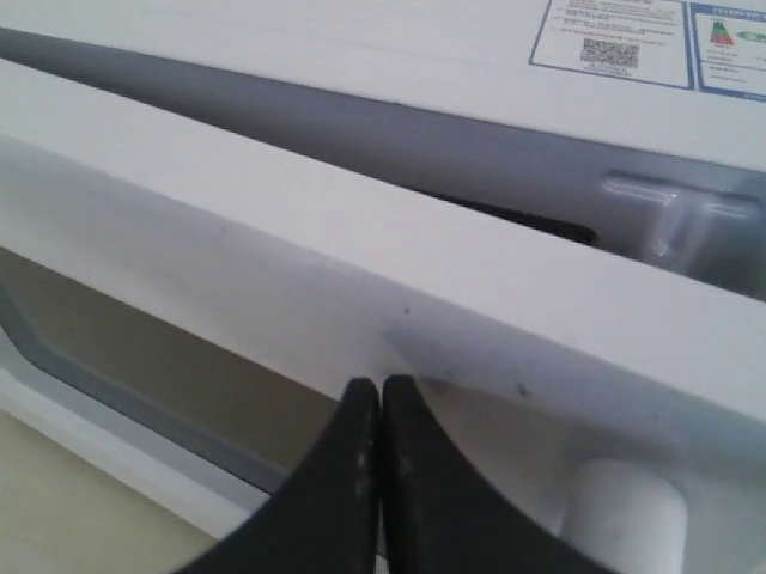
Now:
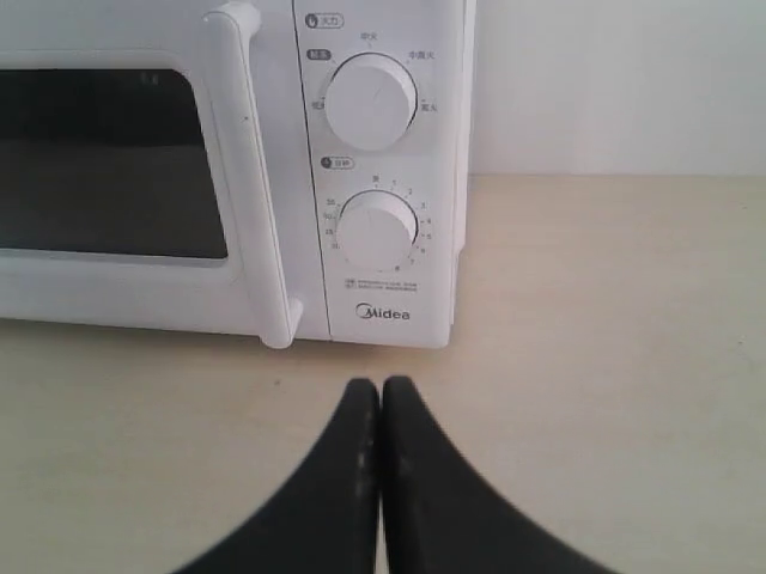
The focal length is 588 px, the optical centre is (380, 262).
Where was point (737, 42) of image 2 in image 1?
out of view
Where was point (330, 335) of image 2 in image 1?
out of view
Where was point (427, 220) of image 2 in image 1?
out of view
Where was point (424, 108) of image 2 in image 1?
out of view
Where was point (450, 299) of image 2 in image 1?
out of view
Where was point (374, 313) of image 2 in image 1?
out of view
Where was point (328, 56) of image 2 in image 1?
out of view
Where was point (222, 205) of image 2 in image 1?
hidden
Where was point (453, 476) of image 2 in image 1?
on the gripper
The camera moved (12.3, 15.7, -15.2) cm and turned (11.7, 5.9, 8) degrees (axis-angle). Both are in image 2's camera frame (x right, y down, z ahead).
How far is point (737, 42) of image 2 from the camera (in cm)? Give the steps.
Match in image 1: out of view, so can't triangulate
Depth ~ 56.3 cm
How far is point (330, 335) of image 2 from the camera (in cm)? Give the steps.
Match in image 1: out of view, so can't triangulate
Depth ~ 40.1 cm
